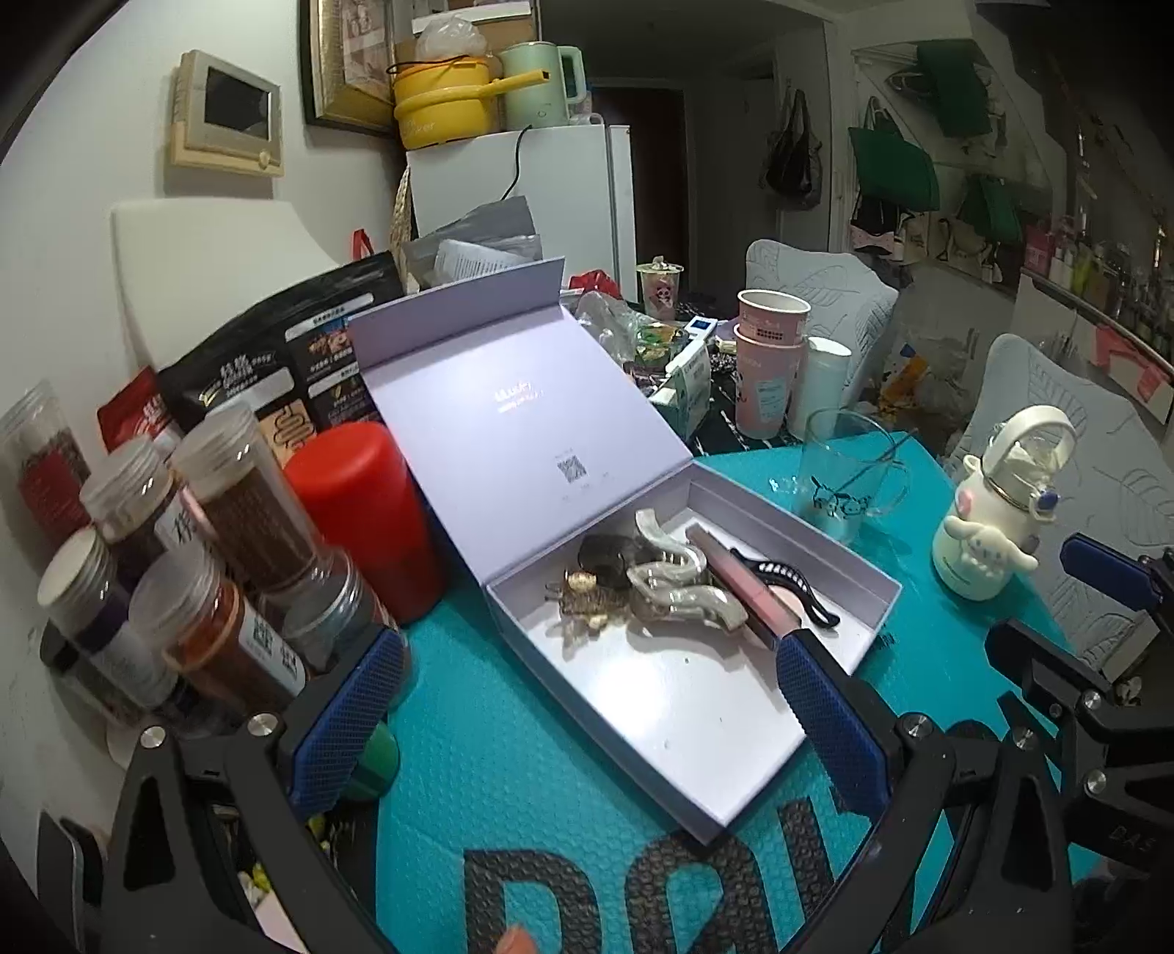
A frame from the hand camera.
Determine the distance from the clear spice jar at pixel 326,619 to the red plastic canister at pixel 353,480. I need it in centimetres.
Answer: 9.5 cm
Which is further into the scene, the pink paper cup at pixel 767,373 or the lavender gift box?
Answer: the pink paper cup
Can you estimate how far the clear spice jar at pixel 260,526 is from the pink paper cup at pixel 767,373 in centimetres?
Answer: 50.1 cm
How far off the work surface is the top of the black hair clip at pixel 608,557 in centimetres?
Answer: 4.6 cm
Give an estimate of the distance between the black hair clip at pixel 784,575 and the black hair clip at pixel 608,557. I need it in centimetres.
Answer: 14.6 cm
